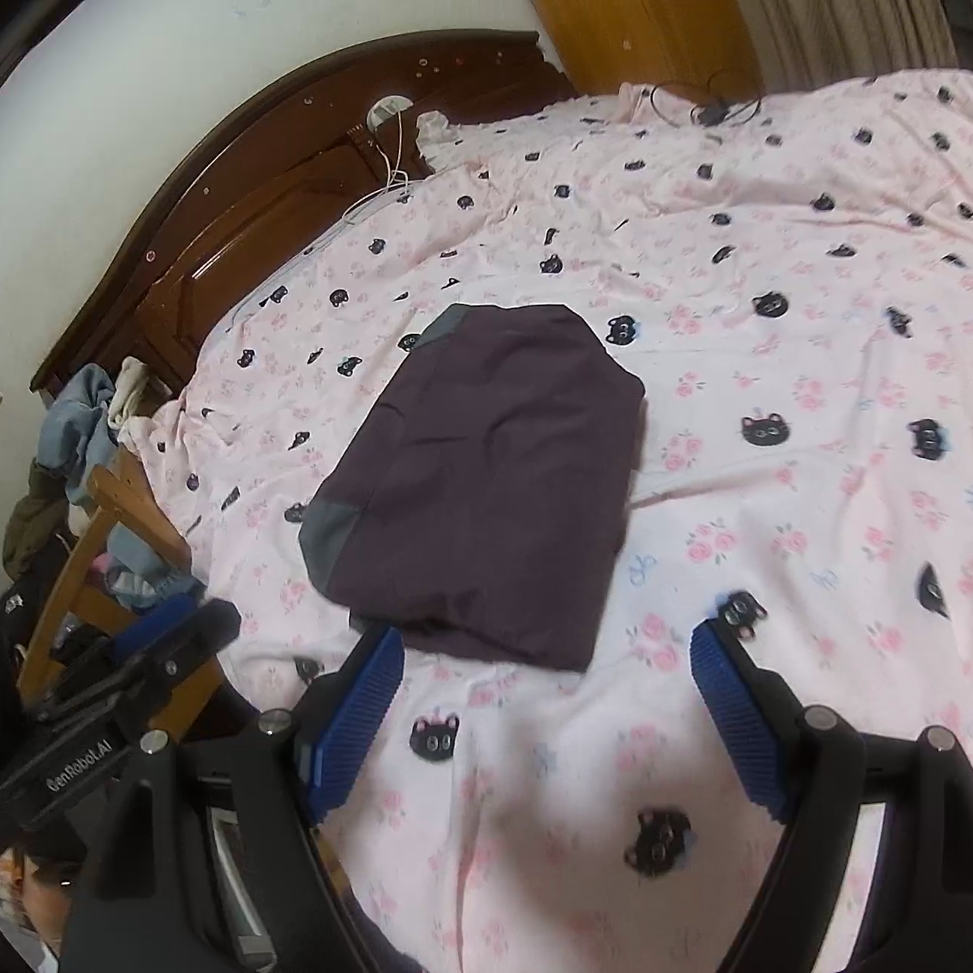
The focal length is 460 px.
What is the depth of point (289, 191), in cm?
78.1
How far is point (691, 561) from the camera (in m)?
0.237
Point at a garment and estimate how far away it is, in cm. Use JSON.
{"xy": [483, 471], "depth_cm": 22.5}
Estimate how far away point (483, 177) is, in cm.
72.7
